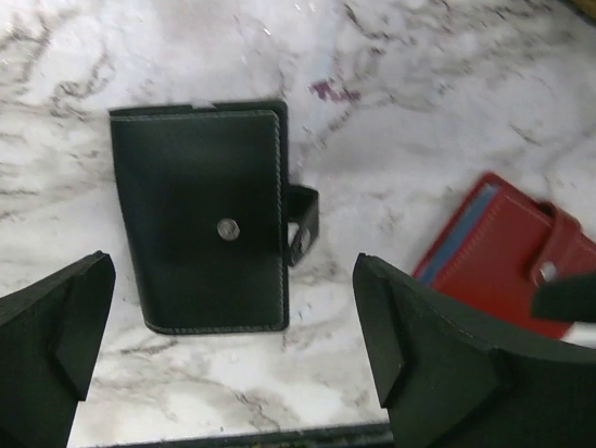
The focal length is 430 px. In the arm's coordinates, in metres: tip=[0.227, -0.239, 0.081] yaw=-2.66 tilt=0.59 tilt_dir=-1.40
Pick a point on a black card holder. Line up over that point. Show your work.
Black card holder: pixel (211, 203)
Going straight down, the gripper lands at: (219, 230)
Error right in the image ≈ -0.003 m
Error up in the image ≈ 0.012 m
Image right, in the arm's axes = (cos(yaw), sin(yaw)) = (cos(-2.66), sin(-2.66)) = (-0.886, -0.463)
Image up, in the arm's axes = (-sin(yaw), cos(yaw)) = (0.463, -0.886)
Move = error right * image right + error up * image up = -0.003 * (-0.886, -0.463) + 0.012 * (0.463, -0.886) = (0.008, -0.009) m
Target = tip + move = (0.227, -0.239) + (0.008, -0.009) = (0.235, -0.248) m
Length of the move = sqrt(0.008^2 + (-0.009)^2) = 0.012 m
Lined up to begin with (within 0.02 m)? 0.012 < 0.02, so yes
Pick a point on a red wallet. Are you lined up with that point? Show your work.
Red wallet: pixel (507, 241)
Going straight down, the gripper lands at: (219, 230)
Error right in the image ≈ 0.154 m
Error up in the image ≈ -0.019 m
Image right, in the arm's axes = (cos(yaw), sin(yaw)) = (cos(-2.66), sin(-2.66)) = (-0.886, -0.463)
Image up, in the arm's axes = (-sin(yaw), cos(yaw)) = (0.463, -0.886)
Move = error right * image right + error up * image up = 0.154 * (-0.886, -0.463) + (-0.019) * (0.463, -0.886) = (-0.145, -0.054) m
Target = tip + move = (0.227, -0.239) + (-0.145, -0.054) = (0.082, -0.293) m
Length of the move = sqrt((-0.145)^2 + (-0.054)^2) = 0.155 m
Lined up (within 0.02 m)? 0.155 >= 0.02, so no
